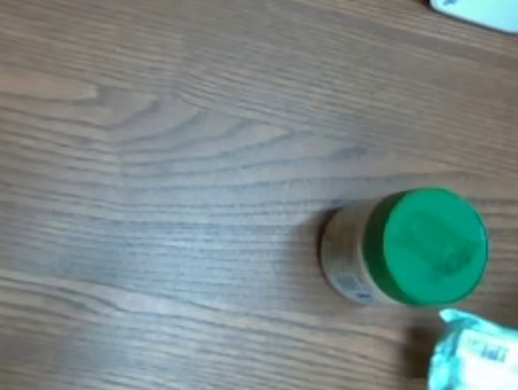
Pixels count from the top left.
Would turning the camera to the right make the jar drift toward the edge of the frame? No
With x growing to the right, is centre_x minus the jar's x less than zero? Yes
